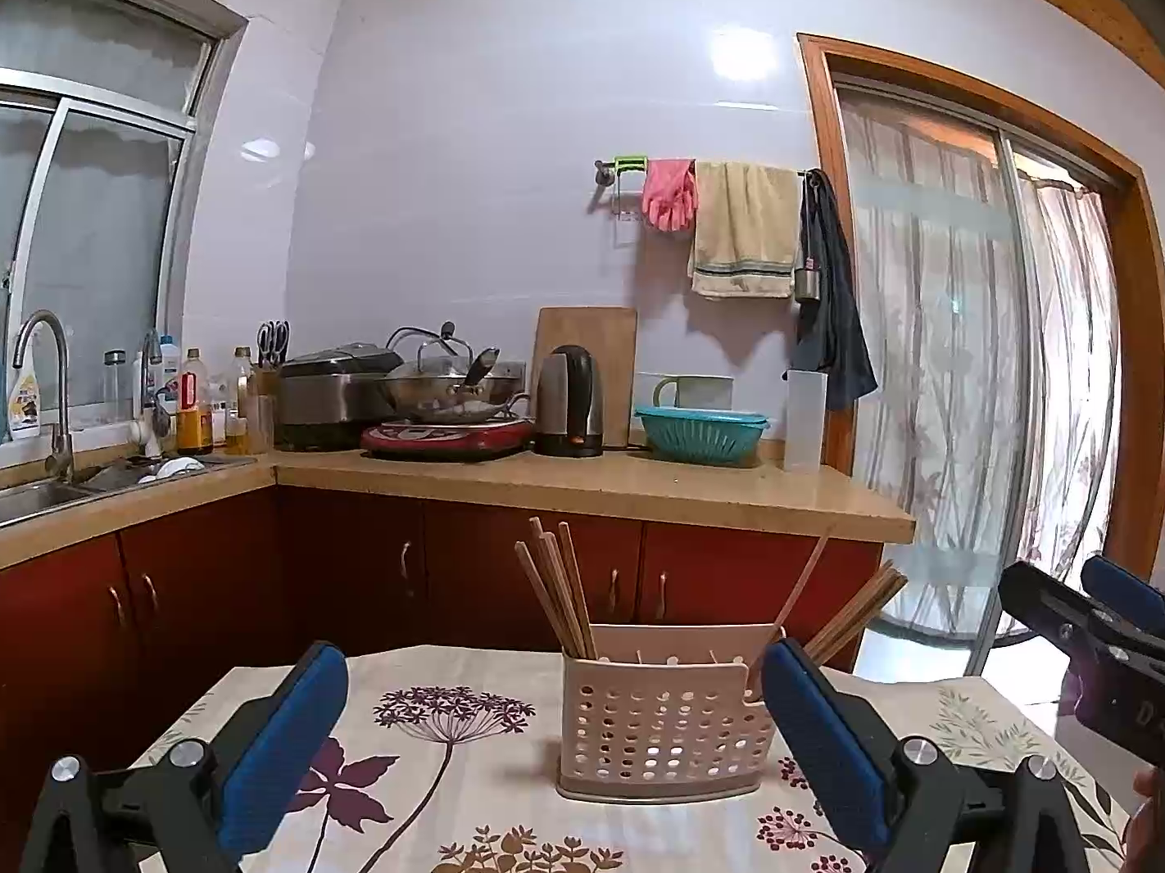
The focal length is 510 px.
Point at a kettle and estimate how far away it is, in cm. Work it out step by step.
Pixel: (567, 413)
Endpoints: (537, 400), (602, 400)
Apparent size = 602 − 537 = 65 px
Real size ≈ 13.6 cm
Depth = focal length × real size ÷ apparent size = 510 × 13.6 ÷ 65 = 106.7 cm
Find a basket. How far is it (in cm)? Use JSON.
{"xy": [663, 721], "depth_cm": 35.3}
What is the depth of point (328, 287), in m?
1.43
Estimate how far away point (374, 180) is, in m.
1.31
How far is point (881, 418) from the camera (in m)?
1.23
